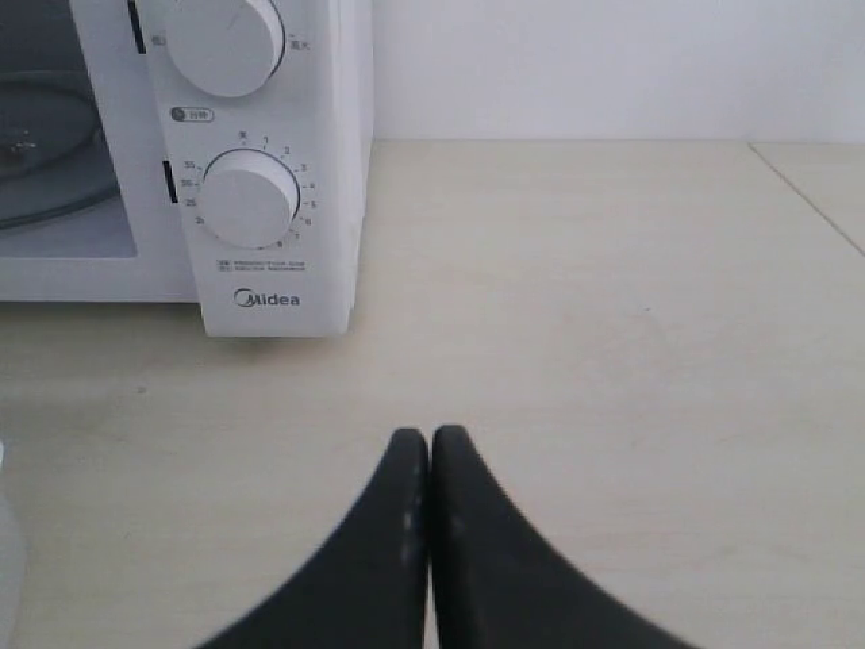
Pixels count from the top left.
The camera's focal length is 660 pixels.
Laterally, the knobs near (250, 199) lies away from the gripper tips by 82 millimeters left.
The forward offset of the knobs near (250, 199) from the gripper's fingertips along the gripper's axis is 212 millimeters.
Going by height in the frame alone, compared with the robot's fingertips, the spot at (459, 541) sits lower.
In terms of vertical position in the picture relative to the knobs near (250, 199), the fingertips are further down.
